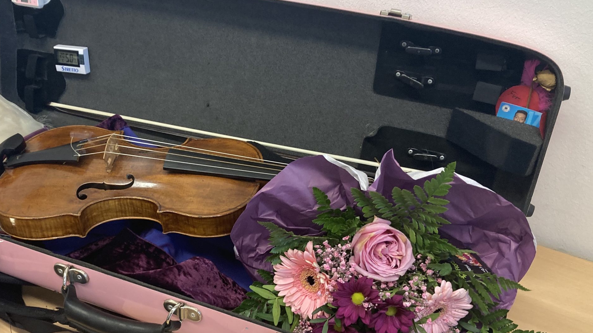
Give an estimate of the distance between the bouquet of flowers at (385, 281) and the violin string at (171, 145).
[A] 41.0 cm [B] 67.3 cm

A

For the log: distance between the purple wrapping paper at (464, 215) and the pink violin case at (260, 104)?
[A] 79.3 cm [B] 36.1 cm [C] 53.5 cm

B

